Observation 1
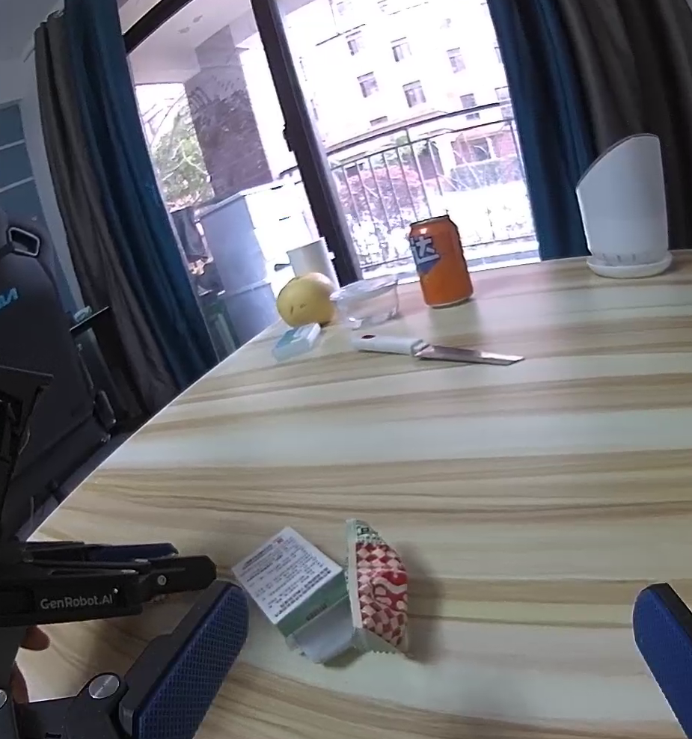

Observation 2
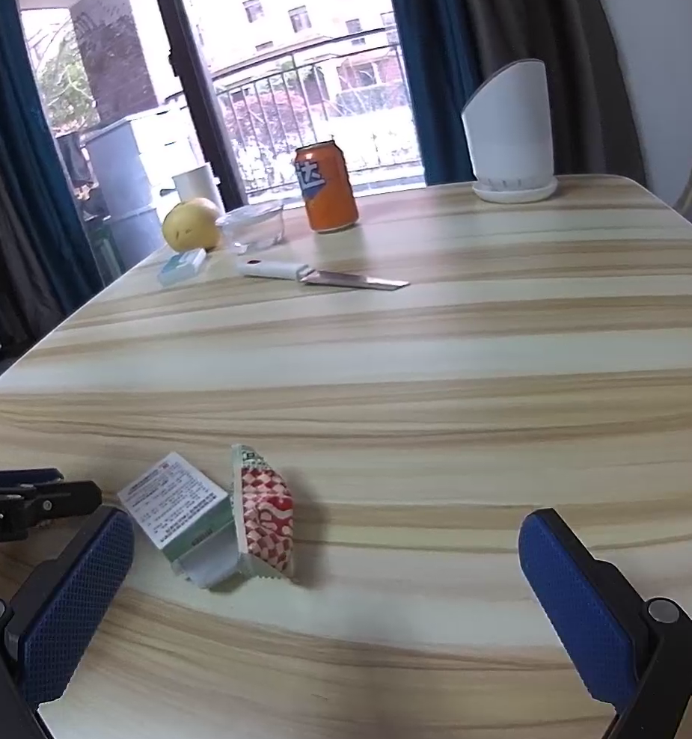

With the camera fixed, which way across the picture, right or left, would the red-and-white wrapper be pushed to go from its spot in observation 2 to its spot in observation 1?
Right.
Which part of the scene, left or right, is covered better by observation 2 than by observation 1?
Right.
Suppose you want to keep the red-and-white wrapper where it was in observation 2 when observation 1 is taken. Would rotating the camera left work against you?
Yes.
